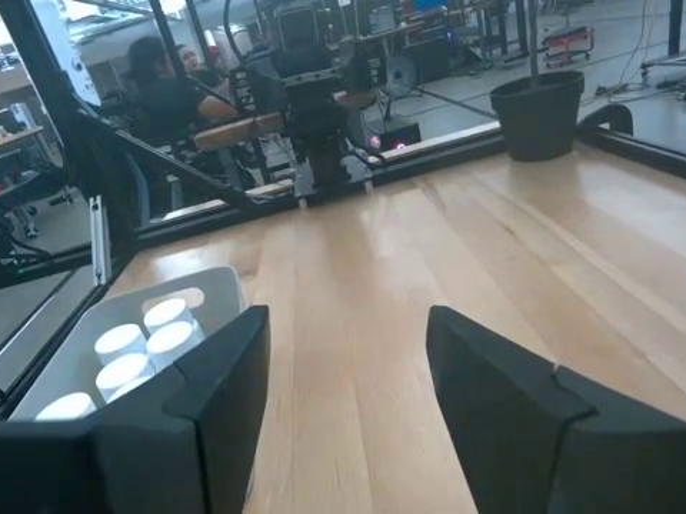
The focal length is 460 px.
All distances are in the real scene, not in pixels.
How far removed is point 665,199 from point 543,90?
212mm

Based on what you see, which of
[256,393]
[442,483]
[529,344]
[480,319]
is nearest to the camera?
[256,393]

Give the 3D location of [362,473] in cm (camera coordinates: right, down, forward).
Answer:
(1.1, 13.1, 28.0)

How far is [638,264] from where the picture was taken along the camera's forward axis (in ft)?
1.314

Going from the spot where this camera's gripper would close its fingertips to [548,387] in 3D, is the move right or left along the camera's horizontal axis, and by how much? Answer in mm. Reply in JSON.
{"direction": "right", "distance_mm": 27}

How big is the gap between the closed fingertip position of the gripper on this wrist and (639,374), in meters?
0.268

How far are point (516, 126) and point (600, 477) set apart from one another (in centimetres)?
67.5

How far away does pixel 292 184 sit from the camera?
0.795 m

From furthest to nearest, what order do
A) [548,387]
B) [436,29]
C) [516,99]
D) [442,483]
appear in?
[436,29] → [516,99] → [442,483] → [548,387]

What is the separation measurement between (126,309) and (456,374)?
0.421 m

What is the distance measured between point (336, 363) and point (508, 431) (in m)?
0.315

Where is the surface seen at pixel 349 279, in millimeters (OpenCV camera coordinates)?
(6, 24, 500)

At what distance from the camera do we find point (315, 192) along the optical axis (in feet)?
2.414

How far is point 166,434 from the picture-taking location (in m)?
0.054

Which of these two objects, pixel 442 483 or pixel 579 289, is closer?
pixel 442 483

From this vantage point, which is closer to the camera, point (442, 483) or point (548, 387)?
point (548, 387)

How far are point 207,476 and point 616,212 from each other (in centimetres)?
52.3

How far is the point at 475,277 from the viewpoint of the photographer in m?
0.443

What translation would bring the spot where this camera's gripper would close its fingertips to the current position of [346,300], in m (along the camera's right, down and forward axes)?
(0.000, 0.026, 0.352)

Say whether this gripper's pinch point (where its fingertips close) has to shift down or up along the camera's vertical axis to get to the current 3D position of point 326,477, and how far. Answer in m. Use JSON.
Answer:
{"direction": "down", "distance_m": 0.118}

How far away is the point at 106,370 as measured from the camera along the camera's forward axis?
0.320m

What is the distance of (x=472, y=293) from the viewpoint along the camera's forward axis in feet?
1.379

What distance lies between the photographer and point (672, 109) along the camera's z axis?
340.5 centimetres

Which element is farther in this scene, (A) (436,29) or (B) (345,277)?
(A) (436,29)

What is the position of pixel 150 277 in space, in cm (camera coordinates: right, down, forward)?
(-28.1, 3.0, 65.1)

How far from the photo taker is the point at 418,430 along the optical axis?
29.9cm

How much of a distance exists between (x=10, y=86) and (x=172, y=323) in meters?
4.789
